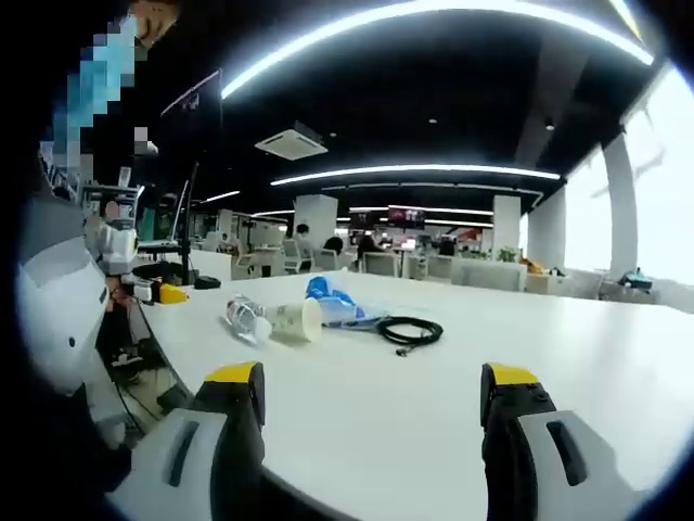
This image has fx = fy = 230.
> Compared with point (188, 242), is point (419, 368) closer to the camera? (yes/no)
yes
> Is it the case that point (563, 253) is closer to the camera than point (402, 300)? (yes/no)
no
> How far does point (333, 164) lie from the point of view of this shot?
~459.5 centimetres
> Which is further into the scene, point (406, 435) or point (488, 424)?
point (406, 435)
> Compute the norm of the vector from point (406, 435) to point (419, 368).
~14.5 centimetres
